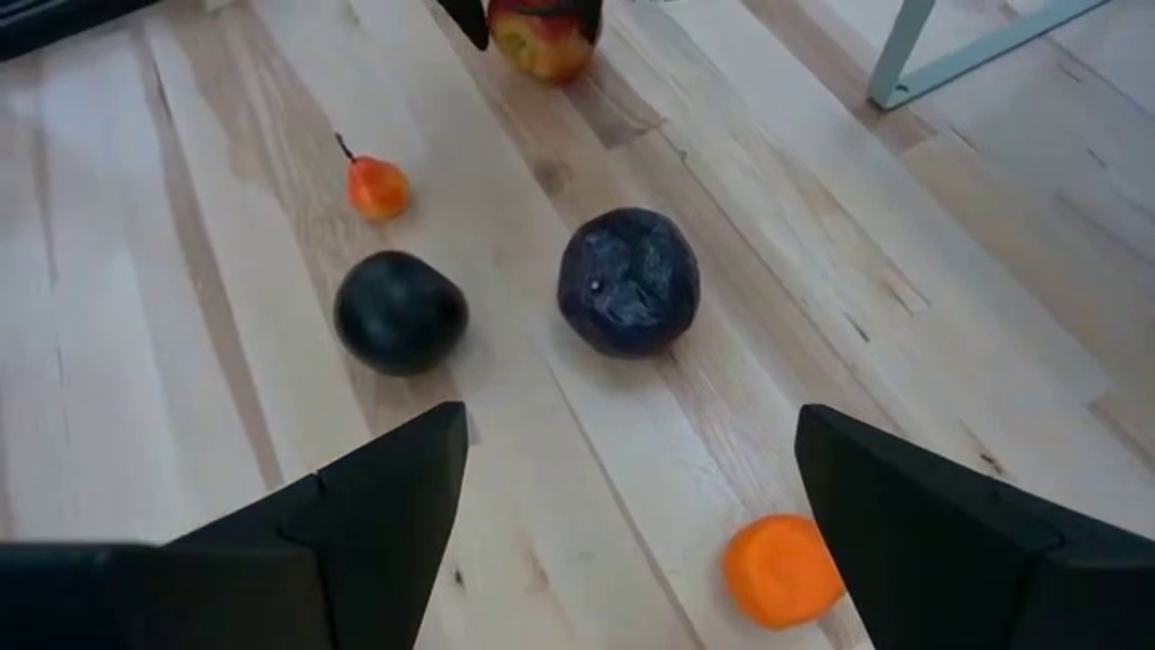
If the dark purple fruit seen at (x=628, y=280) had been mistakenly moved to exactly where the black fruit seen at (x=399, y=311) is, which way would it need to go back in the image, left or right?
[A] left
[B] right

[B]

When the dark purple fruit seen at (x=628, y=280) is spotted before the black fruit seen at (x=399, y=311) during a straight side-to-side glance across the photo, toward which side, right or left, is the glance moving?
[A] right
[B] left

[B]

